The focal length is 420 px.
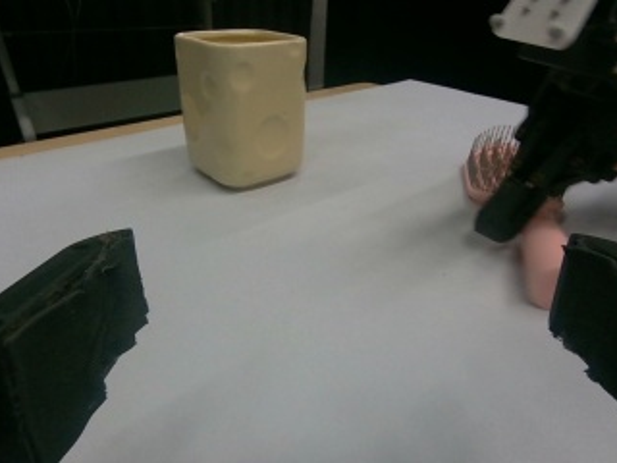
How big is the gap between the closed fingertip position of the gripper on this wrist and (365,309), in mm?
116

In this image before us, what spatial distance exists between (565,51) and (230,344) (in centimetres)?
22.1

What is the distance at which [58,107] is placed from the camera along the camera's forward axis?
1.540 m

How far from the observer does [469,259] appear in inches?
10.50

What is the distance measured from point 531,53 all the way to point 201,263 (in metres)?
0.219

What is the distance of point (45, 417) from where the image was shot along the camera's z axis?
0.211 ft

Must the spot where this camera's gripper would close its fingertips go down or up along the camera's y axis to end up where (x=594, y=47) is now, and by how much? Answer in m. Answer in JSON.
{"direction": "up", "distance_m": 0.095}

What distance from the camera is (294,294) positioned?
23.0cm

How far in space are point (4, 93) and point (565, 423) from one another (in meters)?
1.781

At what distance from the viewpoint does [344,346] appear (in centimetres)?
19.9

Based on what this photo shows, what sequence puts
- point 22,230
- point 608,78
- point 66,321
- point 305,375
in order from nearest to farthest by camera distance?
point 66,321
point 305,375
point 608,78
point 22,230

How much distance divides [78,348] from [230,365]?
121 millimetres

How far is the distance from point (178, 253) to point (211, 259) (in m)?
0.022

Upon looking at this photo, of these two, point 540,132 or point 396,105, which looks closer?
point 540,132

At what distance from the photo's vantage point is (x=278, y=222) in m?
0.295

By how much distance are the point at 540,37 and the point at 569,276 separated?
16.8 centimetres

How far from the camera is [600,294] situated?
0.077 meters

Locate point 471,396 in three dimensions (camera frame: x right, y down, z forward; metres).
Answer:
(0.070, 0.070, 0.178)

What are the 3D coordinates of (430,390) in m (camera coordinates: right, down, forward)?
(0.053, 0.069, 0.180)

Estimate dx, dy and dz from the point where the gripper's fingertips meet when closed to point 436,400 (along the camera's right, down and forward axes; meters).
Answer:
(0.044, 0.064, 0.063)

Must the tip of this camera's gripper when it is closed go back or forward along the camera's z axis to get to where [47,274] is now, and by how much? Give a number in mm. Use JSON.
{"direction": "back", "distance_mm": 40}

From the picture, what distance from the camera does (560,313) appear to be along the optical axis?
0.087 m

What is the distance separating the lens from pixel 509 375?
18.9cm

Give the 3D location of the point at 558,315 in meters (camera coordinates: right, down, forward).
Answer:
(0.053, 0.018, 0.088)

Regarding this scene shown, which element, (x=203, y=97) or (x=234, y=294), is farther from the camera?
(x=203, y=97)

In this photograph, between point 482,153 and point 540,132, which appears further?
point 482,153

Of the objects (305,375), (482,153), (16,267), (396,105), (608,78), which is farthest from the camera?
(396,105)
